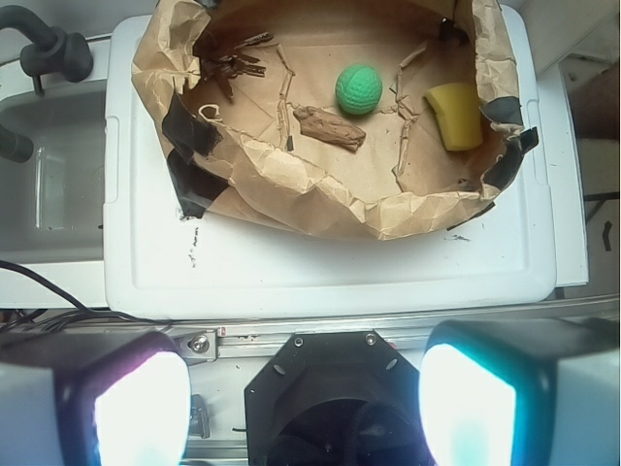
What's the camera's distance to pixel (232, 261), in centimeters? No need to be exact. 28
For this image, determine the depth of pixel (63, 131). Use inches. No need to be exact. 12
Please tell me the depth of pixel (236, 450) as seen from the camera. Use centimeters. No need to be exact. 26
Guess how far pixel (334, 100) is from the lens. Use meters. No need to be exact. 0.29
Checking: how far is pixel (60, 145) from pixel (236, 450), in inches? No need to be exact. 13
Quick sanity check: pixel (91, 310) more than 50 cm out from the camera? No.
